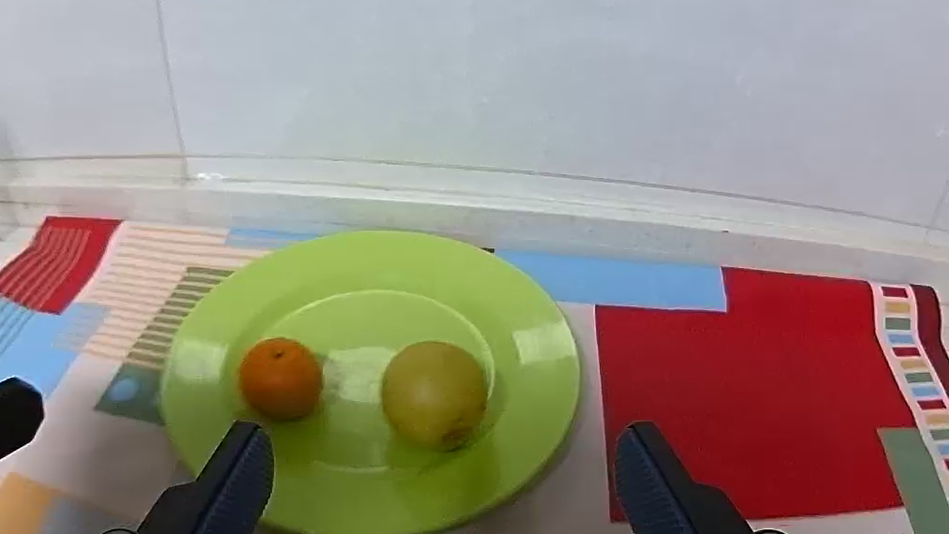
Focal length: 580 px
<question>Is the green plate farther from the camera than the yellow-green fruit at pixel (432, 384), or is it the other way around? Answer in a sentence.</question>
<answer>In this photo, of the green plate and the yellow-green fruit at pixel (432, 384), the more distant one is the green plate.</answer>
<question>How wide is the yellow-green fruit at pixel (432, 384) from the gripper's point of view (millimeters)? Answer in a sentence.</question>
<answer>Edge to edge, the yellow-green fruit at pixel (432, 384) spans 46 mm.</answer>
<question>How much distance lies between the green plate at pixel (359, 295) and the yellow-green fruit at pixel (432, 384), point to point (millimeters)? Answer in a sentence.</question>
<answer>Measured point to point, the green plate at pixel (359, 295) and the yellow-green fruit at pixel (432, 384) are 121 mm apart.</answer>
